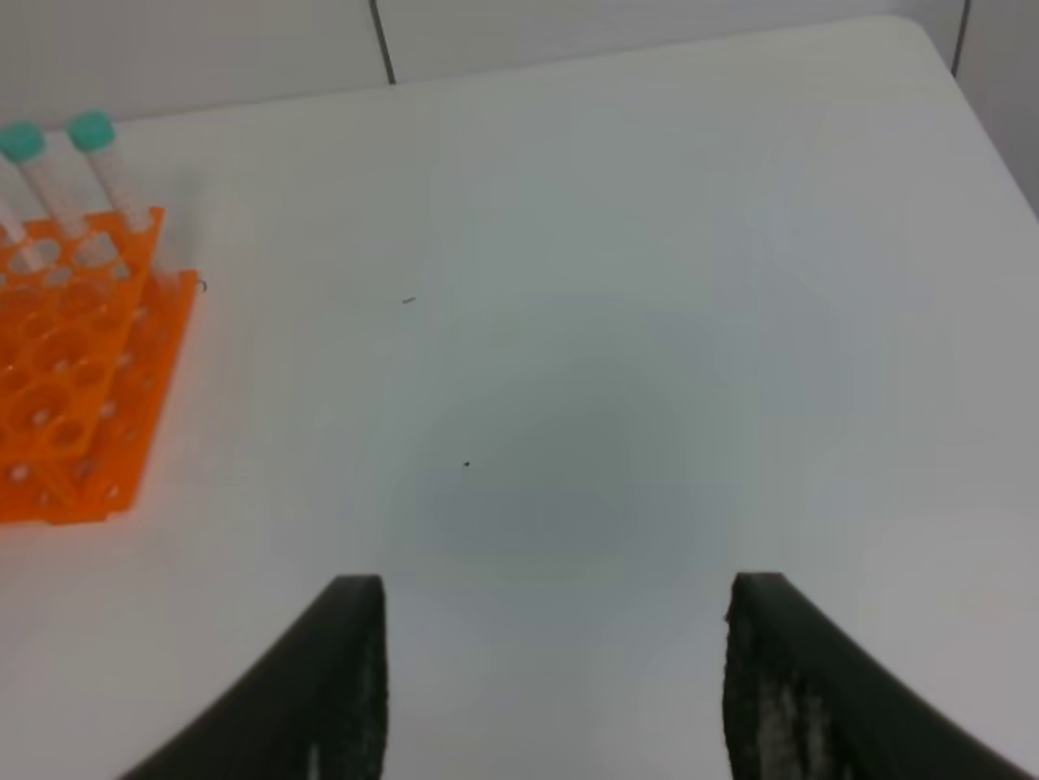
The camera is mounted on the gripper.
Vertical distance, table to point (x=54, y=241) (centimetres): 4.6
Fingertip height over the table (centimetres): 25.8
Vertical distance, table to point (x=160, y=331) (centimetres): 1.6
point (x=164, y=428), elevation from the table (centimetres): 0.0
